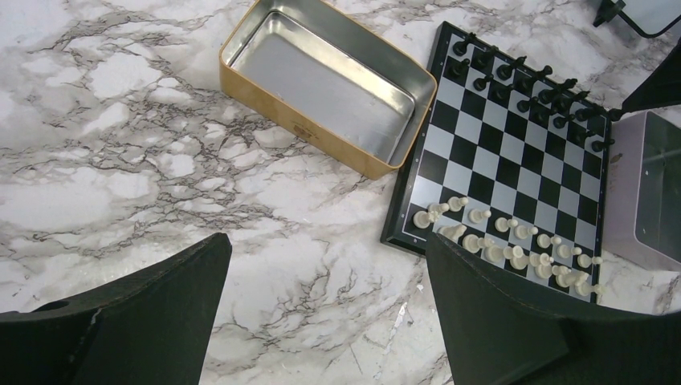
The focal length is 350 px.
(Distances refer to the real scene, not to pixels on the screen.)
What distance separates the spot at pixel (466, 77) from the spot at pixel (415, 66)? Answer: 9.0 centimetres.
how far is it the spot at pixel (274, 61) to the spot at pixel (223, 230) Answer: 18.1 centimetres.
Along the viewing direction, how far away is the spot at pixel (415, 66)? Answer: 36.1 centimetres.
